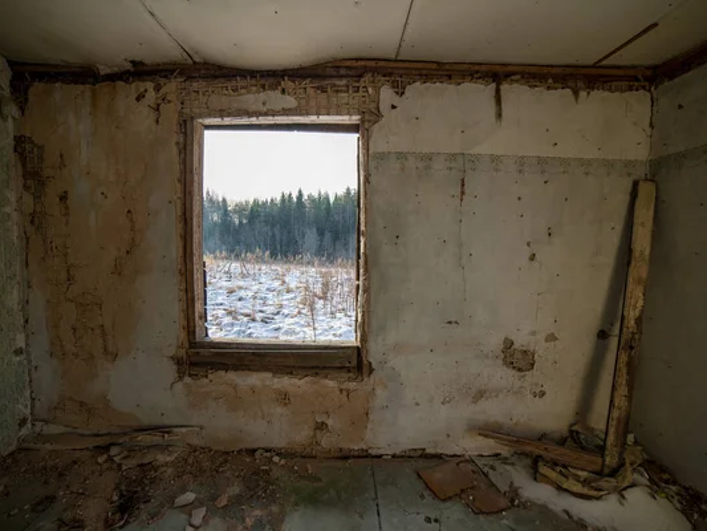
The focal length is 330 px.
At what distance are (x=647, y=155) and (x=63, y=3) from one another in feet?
10.7

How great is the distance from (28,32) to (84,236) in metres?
1.11

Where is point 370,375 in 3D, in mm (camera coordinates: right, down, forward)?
(109, 708, 2141)

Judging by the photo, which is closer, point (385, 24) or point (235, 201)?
point (385, 24)

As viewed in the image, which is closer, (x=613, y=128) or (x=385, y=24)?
(x=385, y=24)

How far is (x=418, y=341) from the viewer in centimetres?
213

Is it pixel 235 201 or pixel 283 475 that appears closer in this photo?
pixel 283 475

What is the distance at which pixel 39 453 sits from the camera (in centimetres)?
209

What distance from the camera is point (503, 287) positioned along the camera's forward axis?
2.12 m

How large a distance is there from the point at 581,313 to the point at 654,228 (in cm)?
67

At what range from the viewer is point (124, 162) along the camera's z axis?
81.6 inches

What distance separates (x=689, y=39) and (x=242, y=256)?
9.52ft

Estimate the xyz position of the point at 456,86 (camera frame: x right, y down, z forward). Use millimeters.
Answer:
(634, -1097, 2050)

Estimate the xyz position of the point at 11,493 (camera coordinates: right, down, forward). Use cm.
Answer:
(-190, 126, 180)

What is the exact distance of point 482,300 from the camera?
2.12 meters

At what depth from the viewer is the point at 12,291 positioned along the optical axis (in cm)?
207

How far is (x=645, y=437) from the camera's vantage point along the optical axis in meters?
2.13

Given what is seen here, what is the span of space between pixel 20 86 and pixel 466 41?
107 inches

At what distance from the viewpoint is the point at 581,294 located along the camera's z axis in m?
2.14

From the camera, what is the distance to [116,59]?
6.34 feet

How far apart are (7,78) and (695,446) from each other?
455 centimetres
